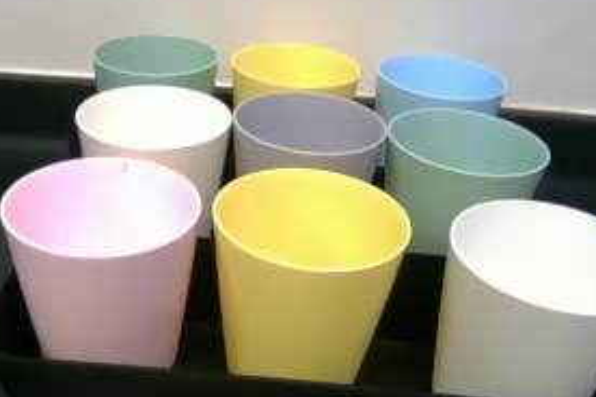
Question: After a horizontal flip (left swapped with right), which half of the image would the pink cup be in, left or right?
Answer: right

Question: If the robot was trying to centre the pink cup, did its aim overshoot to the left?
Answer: no

